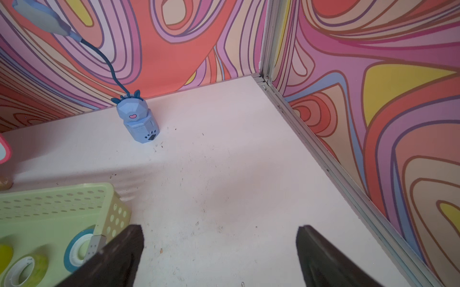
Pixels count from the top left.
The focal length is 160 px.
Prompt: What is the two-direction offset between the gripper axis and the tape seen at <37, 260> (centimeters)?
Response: 27.7 left / 16.4 down

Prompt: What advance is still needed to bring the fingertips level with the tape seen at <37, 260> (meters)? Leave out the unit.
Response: 0.076

